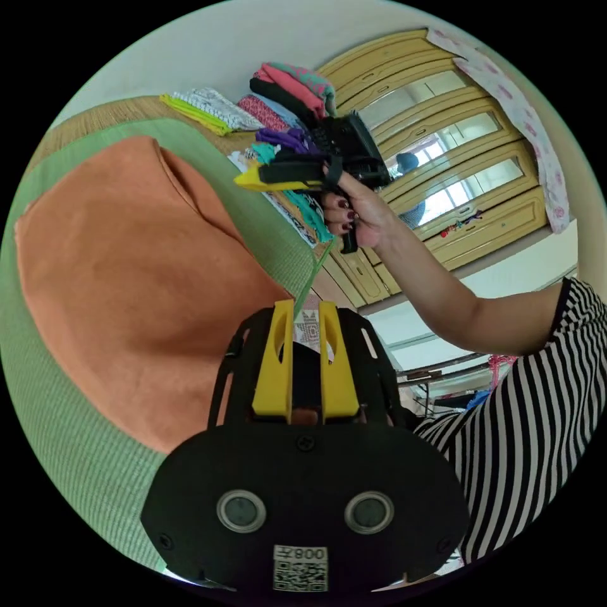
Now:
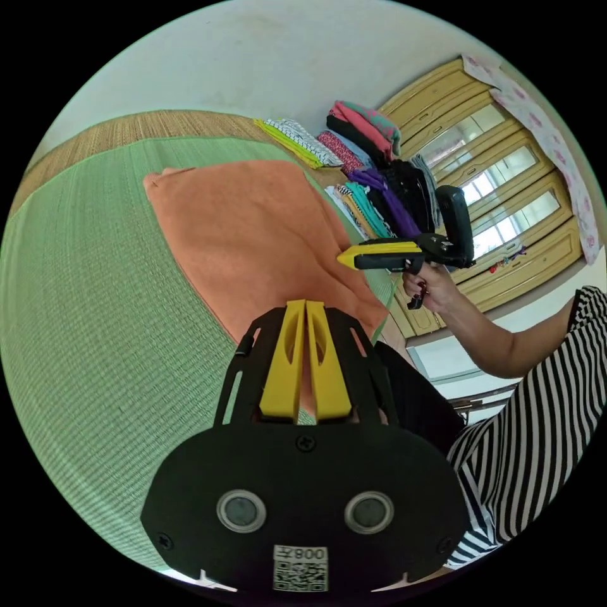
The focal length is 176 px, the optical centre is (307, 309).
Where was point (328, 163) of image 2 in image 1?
[240, 127]
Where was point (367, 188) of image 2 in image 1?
[278, 147]
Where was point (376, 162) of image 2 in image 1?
[306, 122]
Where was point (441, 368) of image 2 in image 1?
[393, 334]
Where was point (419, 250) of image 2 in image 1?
moved
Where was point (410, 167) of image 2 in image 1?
[341, 124]
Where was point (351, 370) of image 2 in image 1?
on the gripper
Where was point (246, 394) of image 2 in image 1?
on the gripper
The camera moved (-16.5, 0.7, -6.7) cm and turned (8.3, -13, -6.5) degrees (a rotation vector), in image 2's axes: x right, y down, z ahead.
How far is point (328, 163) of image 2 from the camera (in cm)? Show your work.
Match in image 1: (240, 127)
Lens distortion: too large to triangulate
Depth by eye ≈ 63.2 cm
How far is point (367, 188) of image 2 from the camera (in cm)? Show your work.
Match in image 1: (278, 147)
Lens distortion: too large to triangulate
Depth by eye ≈ 54.6 cm
